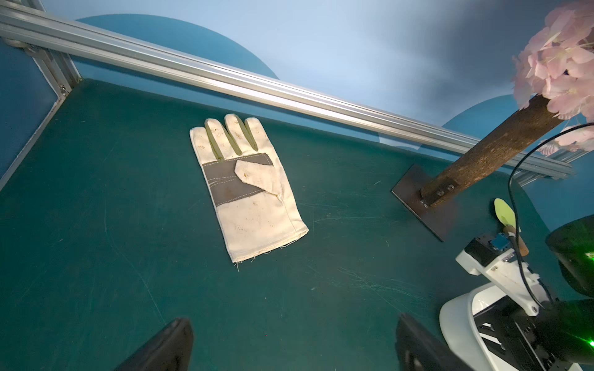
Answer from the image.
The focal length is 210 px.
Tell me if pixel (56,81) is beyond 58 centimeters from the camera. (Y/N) N.
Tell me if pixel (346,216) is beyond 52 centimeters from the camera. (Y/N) N.
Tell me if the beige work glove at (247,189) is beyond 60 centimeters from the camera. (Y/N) N.
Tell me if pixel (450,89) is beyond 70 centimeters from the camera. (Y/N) N.
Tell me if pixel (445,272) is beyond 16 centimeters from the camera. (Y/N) Y.
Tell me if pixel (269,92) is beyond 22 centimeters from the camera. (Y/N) Y.
